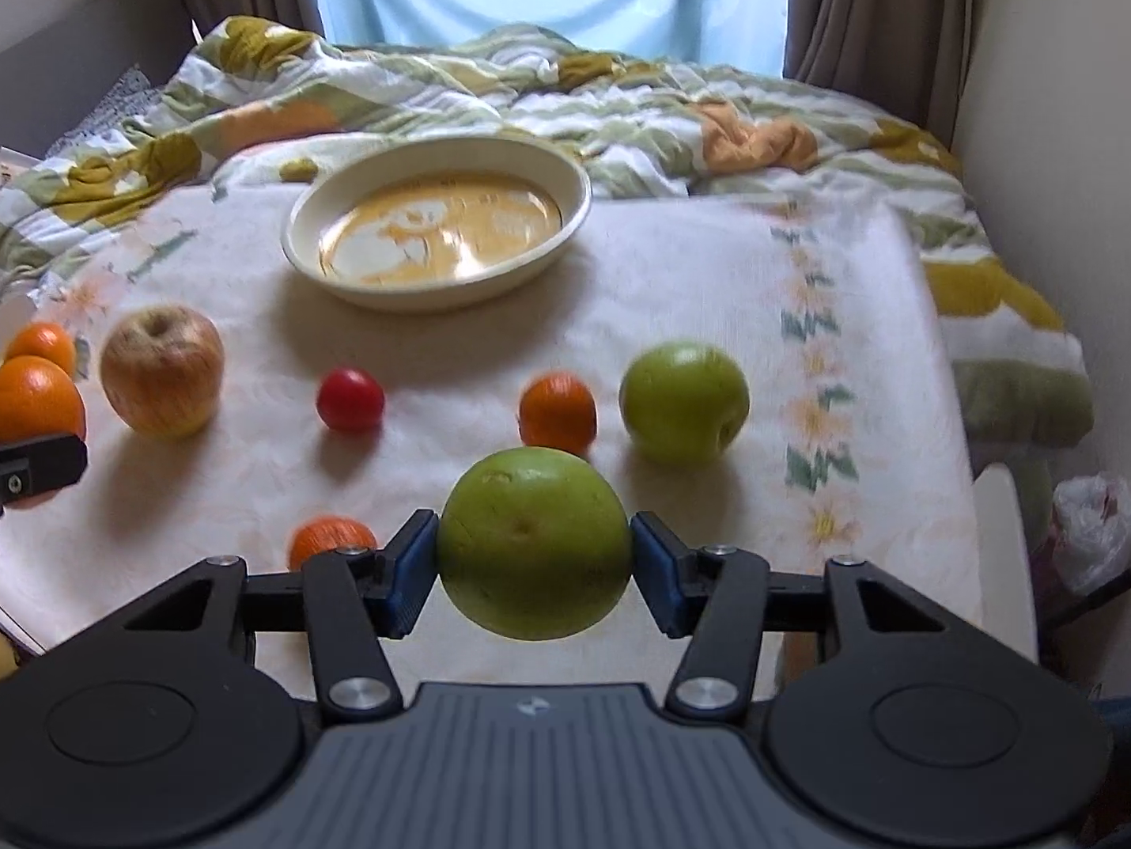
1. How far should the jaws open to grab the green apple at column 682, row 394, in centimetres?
5.3 centimetres
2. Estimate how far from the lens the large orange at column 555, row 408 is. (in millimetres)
236 millimetres
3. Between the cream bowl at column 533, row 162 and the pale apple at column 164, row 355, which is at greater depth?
the cream bowl
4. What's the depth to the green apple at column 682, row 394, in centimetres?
22.0 centimetres
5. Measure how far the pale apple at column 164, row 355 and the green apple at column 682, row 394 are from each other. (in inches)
9.1 inches
